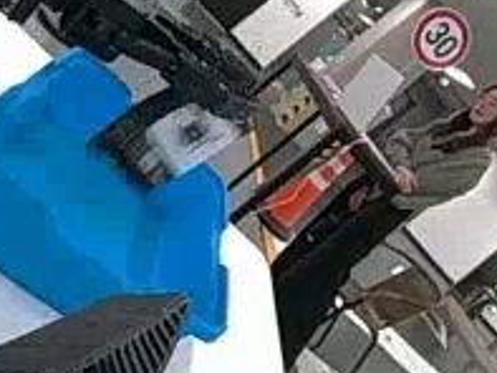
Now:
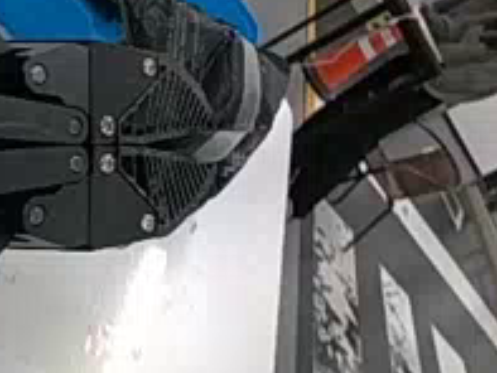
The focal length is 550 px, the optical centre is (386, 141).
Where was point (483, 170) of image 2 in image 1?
[454, 278]
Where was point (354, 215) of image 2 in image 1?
[338, 357]
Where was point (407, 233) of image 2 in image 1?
[396, 363]
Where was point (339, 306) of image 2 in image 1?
out of view
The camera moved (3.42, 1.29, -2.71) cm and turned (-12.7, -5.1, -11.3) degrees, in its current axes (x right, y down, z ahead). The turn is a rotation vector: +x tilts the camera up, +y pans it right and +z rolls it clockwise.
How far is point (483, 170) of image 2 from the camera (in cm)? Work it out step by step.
In image 1: (454, 278)
Lens distortion: small
Corrected for the turn = (454, 278) rotated by (12.7, 5.1, 11.3) degrees = (485, 170)
Disparity in x = 485 − 483 = 2 px, too small to triangulate
Depth by eye ≈ 783.8 cm
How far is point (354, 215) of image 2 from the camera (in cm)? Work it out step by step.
In image 1: (338, 357)
Lens distortion: small
Corrected for the turn = (338, 357) rotated by (12.7, 5.1, 11.3) degrees = (361, 218)
Disparity in x = 361 − 354 = 7 px, too small to triangulate
Depth by eye ≈ 337.7 cm
